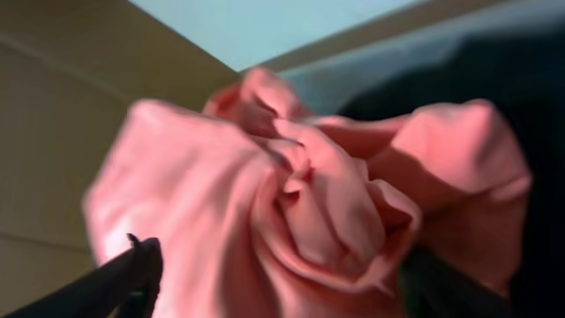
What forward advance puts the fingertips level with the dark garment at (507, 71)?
17.7 cm.

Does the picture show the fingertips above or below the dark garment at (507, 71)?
Below.

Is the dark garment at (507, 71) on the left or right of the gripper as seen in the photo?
Right.

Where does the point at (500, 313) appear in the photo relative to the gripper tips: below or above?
Below.

